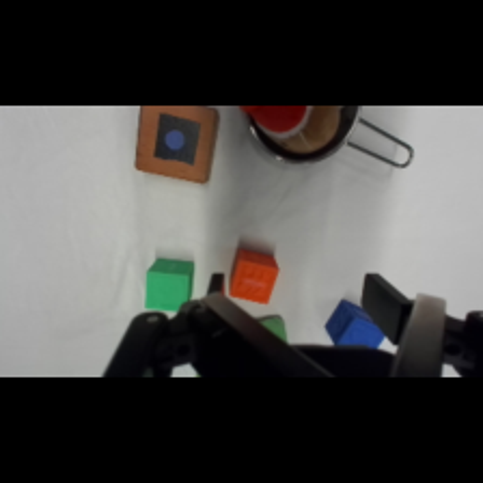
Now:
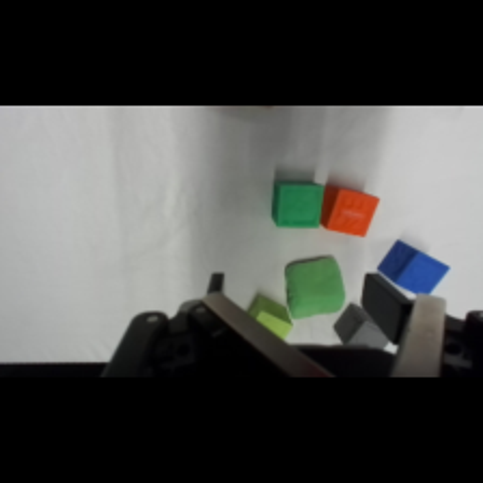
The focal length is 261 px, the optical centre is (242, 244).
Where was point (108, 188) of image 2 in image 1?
[60, 260]
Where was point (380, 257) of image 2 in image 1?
[327, 316]
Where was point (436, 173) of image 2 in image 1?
[372, 238]
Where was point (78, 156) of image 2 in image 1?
[31, 232]
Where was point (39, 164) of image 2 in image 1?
out of view
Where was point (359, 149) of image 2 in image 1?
[294, 219]
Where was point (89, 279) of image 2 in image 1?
[46, 341]
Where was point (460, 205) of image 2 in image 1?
[399, 266]
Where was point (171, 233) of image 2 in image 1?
[122, 298]
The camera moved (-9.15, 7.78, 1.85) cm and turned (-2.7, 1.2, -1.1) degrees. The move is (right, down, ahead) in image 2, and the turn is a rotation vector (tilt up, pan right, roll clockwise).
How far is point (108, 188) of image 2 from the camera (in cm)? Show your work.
In image 1: (60, 260)
Lens distortion: small
With the camera's turn undone = (60, 260) rotated by (2.7, -1.2, 1.1) degrees = (52, 244)
Parallax in x = 52 - 108 = -56 px
Pixels from centre = 52 - 242 = -190 px
Depth = (focal length * move right - pixels from centre * move ahead) / parallax = (261 * (-9.15) - (-190) * 1.85) / (-56) = (-2388.15 - (-351.5)) / (-56) = -2036.65 / (-56) = 36.4 cm
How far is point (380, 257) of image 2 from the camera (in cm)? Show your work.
In image 1: (327, 316)
Lens distortion: small
With the camera's turn undone = (327, 316) rotated by (2.7, -1.2, 1.1) degrees = (319, 304)
Parallax in x = 319 - 380 = -61 px
Pixels from centre = 319 - 242 = 77 px
Depth = (focal length * move right - pixels from centre * move ahead) / parallax = (261 * (-9.15) - 77 * 1.85) / (-61) = (-2388.15 - 142.45) / (-61) = -2530.6 / (-61) = 41.5 cm
